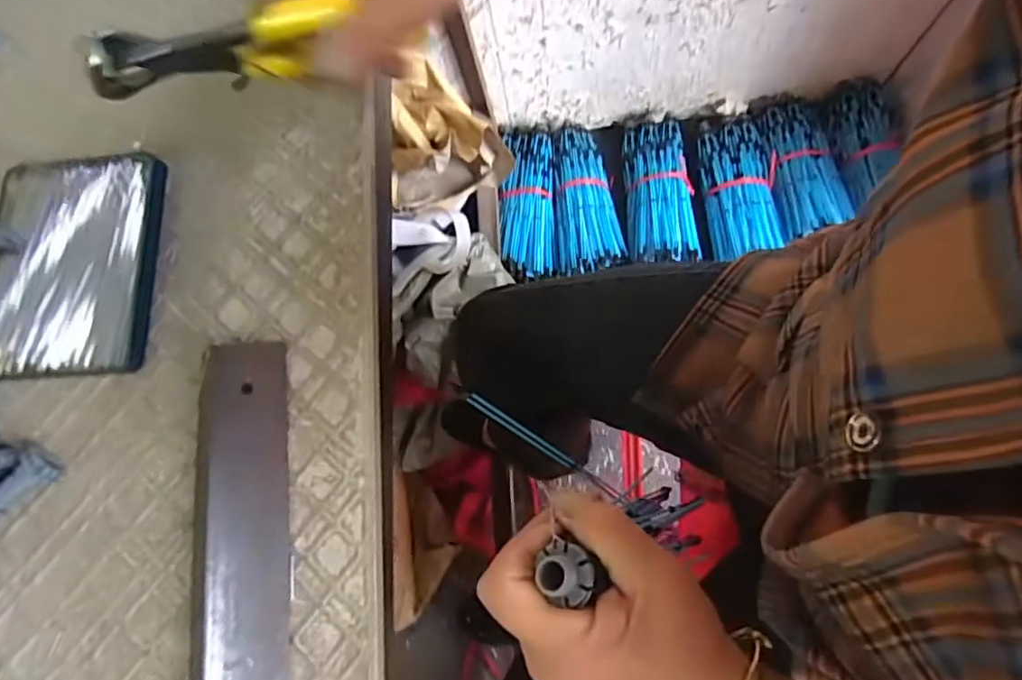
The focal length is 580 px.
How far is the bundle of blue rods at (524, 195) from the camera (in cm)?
107.4
